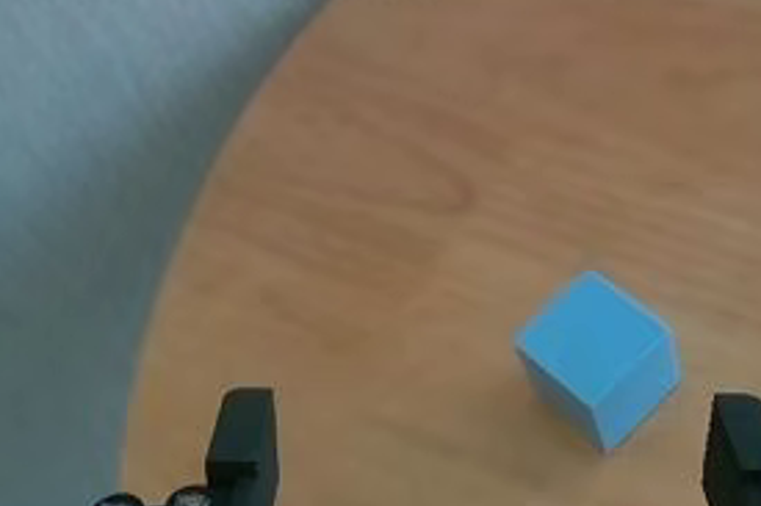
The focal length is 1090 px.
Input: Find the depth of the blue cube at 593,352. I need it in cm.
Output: 28.5 cm.
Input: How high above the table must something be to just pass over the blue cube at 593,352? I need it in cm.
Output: 3.1 cm.
